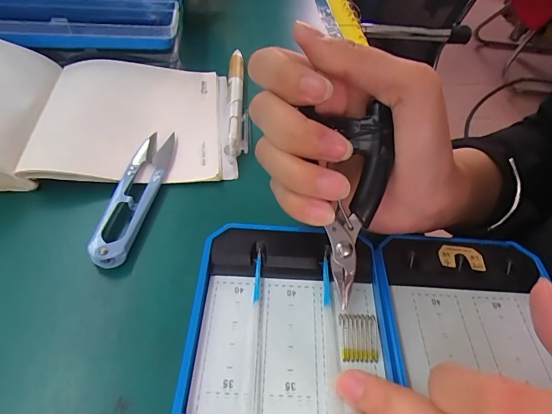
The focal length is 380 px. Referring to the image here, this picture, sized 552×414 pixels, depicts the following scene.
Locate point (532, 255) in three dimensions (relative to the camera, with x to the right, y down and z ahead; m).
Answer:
(0.139, 0.026, 0.203)

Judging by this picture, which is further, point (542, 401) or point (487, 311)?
point (487, 311)

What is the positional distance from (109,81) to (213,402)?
245 millimetres

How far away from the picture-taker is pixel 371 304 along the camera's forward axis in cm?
18.4

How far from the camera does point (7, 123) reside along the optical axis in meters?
0.232

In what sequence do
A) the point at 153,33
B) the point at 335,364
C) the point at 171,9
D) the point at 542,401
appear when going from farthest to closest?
the point at 171,9 → the point at 153,33 → the point at 335,364 → the point at 542,401

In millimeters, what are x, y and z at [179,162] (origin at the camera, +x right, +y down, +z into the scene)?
(-63, -29, 248)

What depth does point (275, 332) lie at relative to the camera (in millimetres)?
172

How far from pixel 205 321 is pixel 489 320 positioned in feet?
0.448

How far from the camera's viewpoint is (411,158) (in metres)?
0.169

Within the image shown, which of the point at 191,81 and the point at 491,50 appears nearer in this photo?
the point at 191,81

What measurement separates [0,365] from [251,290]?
11.2cm

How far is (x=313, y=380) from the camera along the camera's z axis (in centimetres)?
15.9

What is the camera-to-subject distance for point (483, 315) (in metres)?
0.184

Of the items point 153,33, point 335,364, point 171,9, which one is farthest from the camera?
point 171,9

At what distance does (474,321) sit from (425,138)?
3.62 inches

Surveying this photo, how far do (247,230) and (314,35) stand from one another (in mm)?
101

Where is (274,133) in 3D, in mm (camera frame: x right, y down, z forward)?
(-1, -32, 164)

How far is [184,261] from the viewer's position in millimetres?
202

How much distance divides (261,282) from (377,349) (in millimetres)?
62

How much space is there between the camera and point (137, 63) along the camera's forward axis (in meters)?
0.309

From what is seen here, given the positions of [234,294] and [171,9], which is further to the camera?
[171,9]

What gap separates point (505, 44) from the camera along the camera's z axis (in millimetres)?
2254
